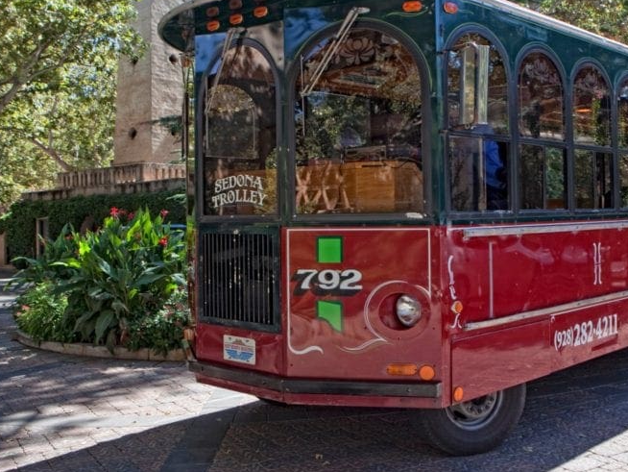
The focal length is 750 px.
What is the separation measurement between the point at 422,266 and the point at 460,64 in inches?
50.7

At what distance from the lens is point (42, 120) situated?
3196cm

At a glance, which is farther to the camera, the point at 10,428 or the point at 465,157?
the point at 10,428

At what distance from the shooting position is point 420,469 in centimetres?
490

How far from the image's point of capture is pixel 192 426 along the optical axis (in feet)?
20.1

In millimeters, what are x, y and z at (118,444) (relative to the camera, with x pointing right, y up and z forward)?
(-1418, -1515, 5730)

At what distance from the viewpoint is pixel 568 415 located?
6.00 m

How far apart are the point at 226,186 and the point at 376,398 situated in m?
1.79

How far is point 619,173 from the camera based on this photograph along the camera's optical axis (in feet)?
20.2

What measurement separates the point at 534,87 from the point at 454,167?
3.92 feet

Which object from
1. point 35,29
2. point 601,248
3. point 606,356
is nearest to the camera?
point 601,248

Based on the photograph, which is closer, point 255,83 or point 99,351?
point 255,83

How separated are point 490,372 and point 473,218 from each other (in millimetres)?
998

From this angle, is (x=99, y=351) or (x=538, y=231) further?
(x=99, y=351)

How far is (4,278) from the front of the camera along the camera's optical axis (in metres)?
26.9

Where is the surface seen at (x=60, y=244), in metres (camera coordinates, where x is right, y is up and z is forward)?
(-3.34, -0.10, 10.31)

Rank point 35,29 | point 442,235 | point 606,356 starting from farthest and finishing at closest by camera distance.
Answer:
1. point 35,29
2. point 606,356
3. point 442,235

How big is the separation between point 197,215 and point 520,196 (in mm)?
2288

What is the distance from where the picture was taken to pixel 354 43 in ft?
15.5

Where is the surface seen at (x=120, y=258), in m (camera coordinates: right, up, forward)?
(-2.23, -0.25, 8.93)

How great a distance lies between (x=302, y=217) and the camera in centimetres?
477

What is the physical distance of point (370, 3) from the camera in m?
4.61

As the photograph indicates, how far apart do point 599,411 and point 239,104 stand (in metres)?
3.79
